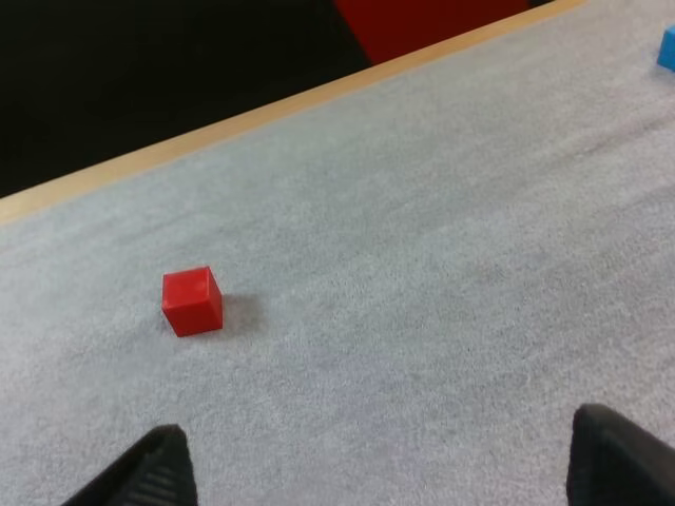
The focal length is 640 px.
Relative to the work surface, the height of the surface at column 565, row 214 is 0.000 m.
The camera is 0.421 m above the work surface.
